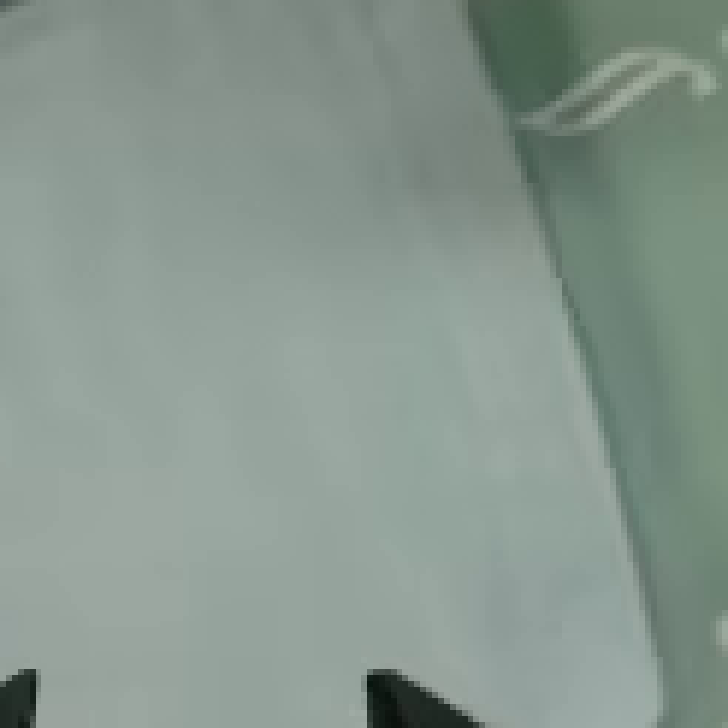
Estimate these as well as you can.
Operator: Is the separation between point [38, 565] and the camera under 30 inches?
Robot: Yes
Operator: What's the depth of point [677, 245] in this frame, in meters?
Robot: Roughly 0.217 meters
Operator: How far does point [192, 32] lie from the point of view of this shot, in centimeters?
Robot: Roughly 24.1 centimeters
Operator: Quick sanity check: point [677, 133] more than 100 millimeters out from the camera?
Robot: Yes
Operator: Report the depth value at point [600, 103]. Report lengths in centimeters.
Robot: Roughly 21.5 centimeters
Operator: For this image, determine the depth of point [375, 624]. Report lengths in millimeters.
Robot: Roughly 268 millimeters
